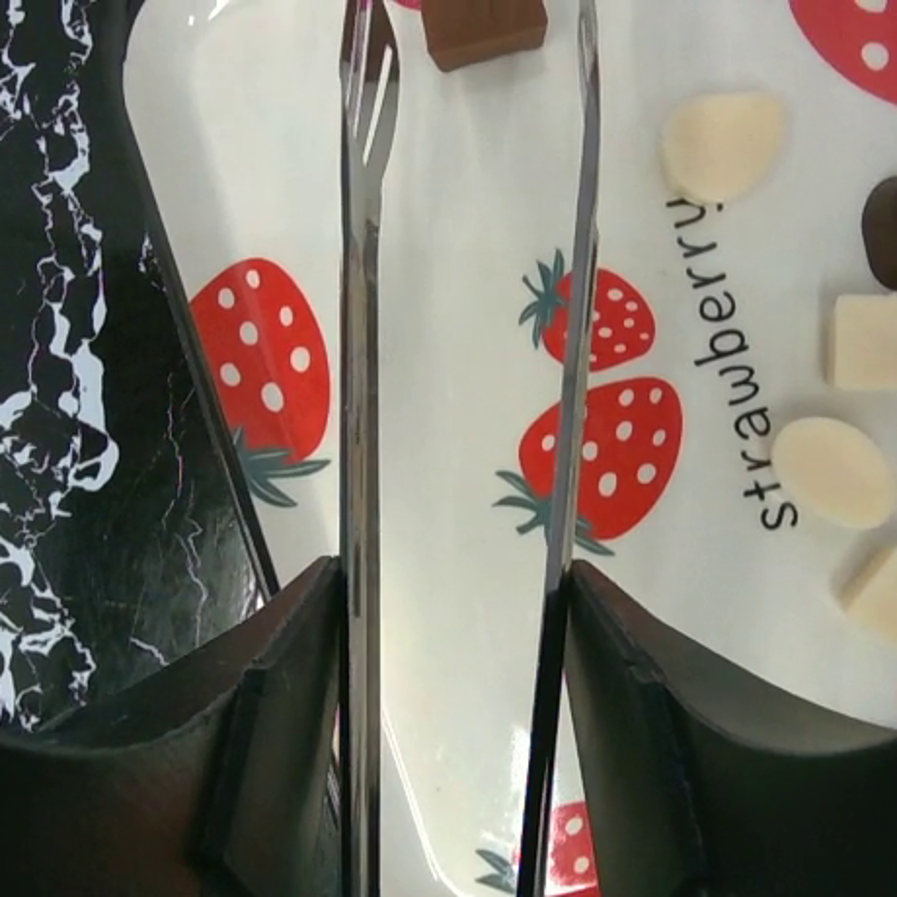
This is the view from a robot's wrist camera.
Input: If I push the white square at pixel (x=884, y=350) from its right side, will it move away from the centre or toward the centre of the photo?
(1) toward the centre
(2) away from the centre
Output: (1)
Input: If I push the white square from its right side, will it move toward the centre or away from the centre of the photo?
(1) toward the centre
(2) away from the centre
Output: (1)
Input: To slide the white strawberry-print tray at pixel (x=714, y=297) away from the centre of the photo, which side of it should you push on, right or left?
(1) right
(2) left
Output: (2)
